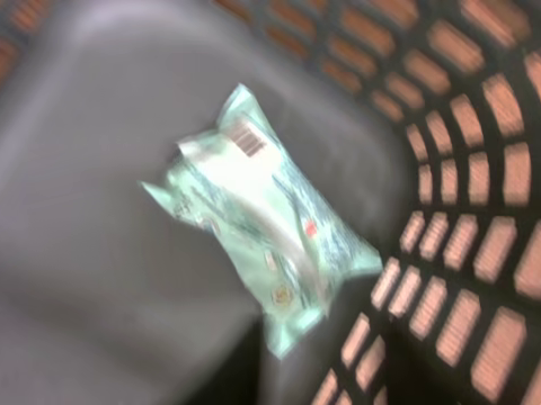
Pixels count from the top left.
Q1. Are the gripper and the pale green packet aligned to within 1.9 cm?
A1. no

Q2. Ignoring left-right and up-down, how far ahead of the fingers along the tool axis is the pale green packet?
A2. Moving straight along its axis, the tool tip reaches the level of the pale green packet after 9.9 cm.

